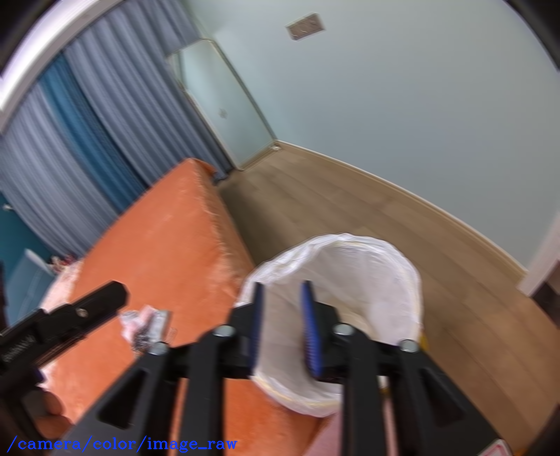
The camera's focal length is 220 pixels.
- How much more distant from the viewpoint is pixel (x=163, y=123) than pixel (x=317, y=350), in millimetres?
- 1516 millimetres
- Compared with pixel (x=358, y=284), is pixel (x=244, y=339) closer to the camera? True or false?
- true
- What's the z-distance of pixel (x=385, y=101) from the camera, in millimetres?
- 675 millimetres
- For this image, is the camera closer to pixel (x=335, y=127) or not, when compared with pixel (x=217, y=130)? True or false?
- true
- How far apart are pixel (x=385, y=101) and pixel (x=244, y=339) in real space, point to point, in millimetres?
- 936 millimetres
